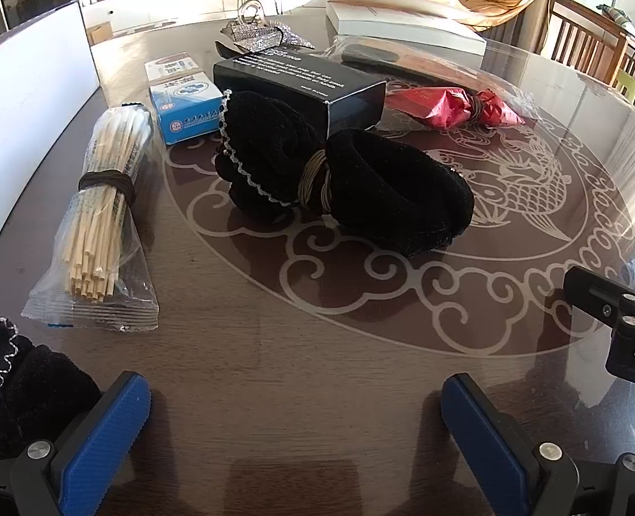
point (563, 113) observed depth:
30 cm
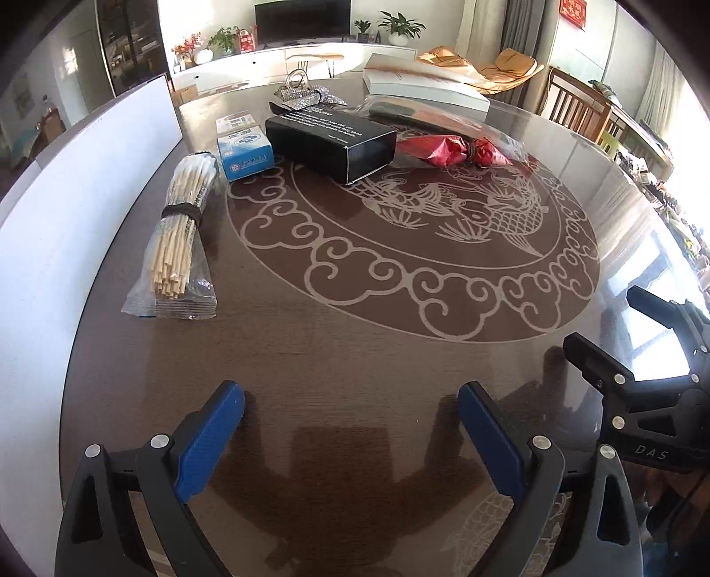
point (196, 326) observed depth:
13 cm
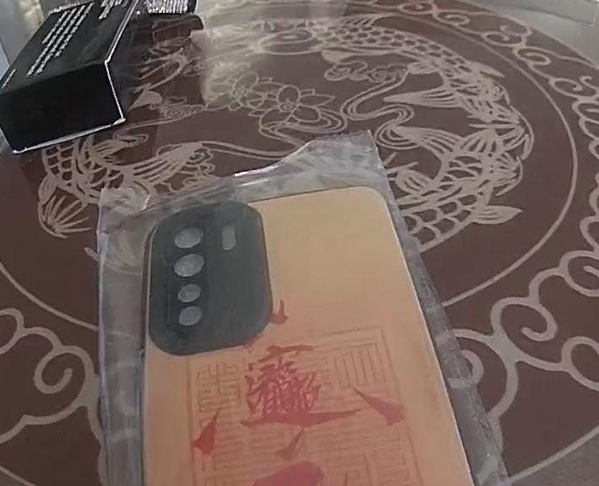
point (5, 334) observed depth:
15 cm
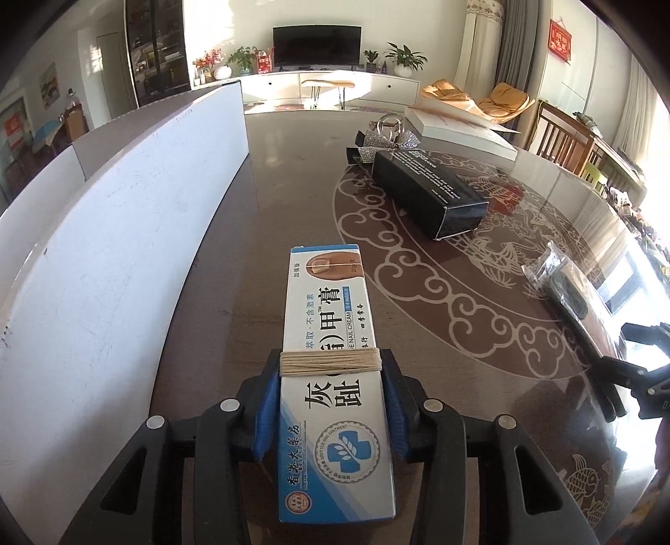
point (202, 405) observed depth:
12 cm
